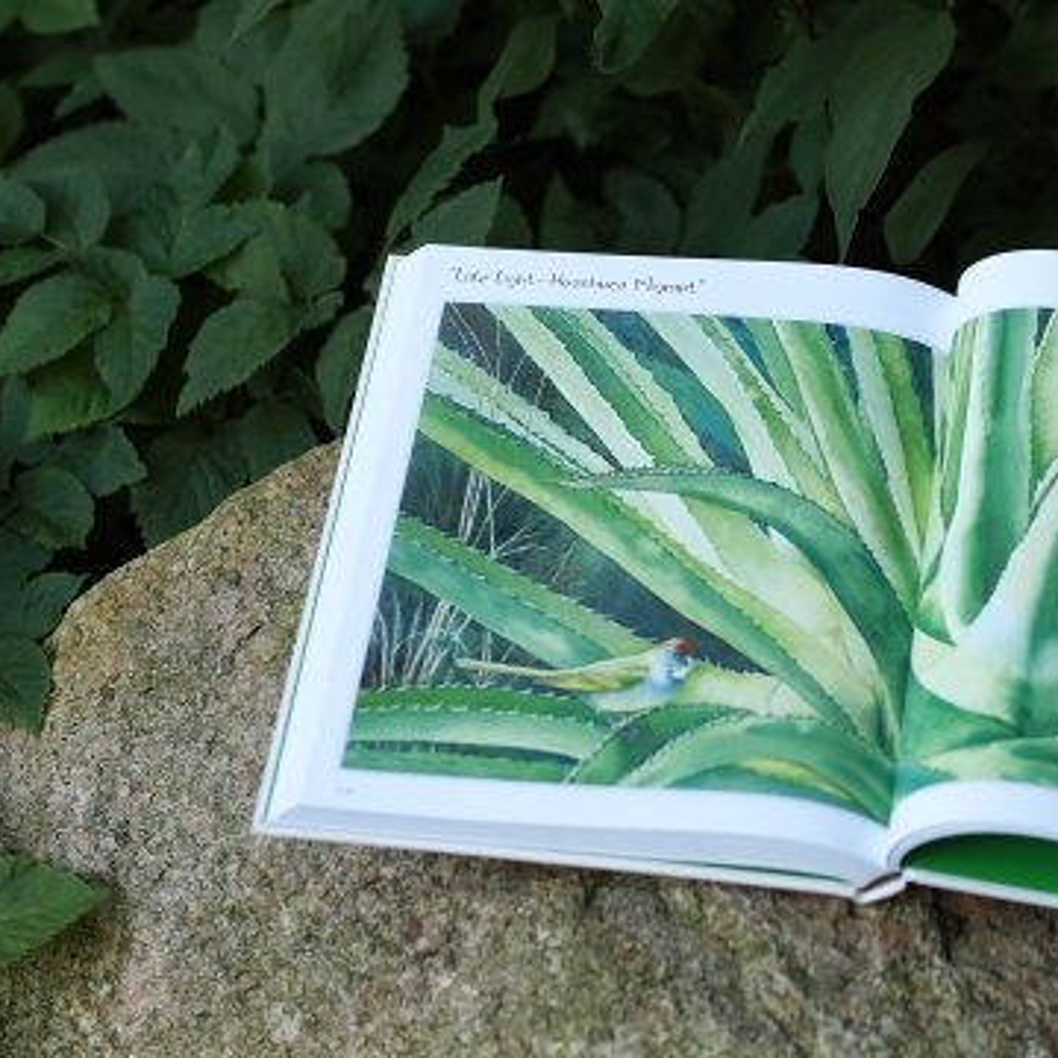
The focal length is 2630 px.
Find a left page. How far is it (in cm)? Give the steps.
Location: (618, 565)
Edge pixels: (348, 836), (906, 283)
Apparent size = √((906 - 348)² + (836 - 283)²) = 786 px
Physical size ≈ 31.7 cm
Distance = focal length · physical size / apparent size = 2630 · 31.7 / 786 = 106.1 cm
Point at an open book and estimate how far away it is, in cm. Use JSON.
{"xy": [918, 601], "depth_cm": 104.6}
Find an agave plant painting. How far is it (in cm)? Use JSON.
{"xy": [792, 559], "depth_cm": 105.9}
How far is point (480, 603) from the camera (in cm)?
105.3
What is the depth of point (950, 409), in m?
1.082
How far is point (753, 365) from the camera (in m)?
1.115
